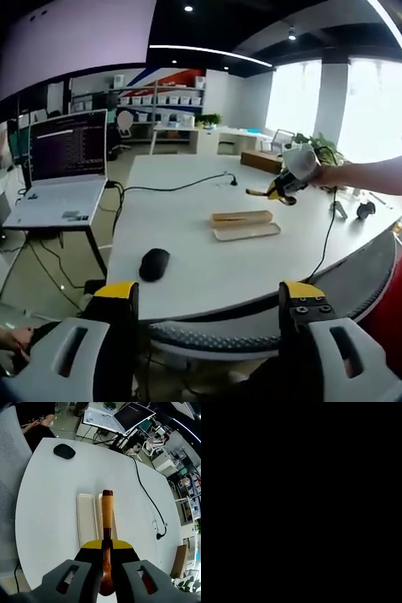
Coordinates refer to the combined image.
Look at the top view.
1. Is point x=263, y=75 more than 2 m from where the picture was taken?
Yep
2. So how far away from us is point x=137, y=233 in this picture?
0.52 m
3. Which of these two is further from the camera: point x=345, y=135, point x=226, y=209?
Point x=345, y=135
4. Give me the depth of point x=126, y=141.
4.84 m
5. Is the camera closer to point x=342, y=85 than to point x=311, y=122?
Yep
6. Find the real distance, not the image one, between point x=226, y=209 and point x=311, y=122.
3.19 m
